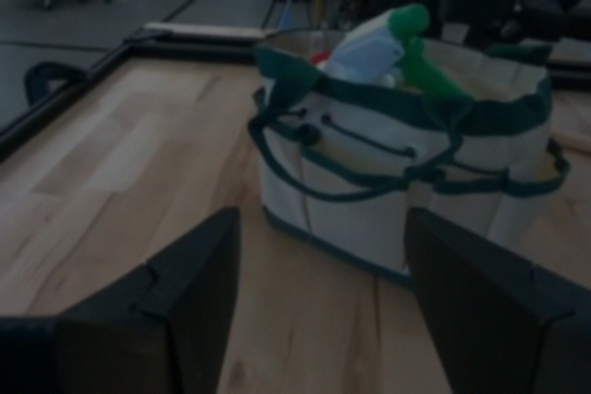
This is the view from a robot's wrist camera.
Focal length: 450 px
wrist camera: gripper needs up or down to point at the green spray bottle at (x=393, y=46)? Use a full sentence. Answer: In the camera picture, the vertical way to aim at the green spray bottle at (x=393, y=46) is up.
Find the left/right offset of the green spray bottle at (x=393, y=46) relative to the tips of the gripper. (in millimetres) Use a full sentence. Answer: The horizontal offset in the image from the tool tip to the green spray bottle at (x=393, y=46) is 49 mm right.
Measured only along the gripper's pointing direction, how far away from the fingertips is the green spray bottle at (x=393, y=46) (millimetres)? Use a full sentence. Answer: For the fingertips to be even with the green spray bottle at (x=393, y=46), the arm must advance 154 mm.
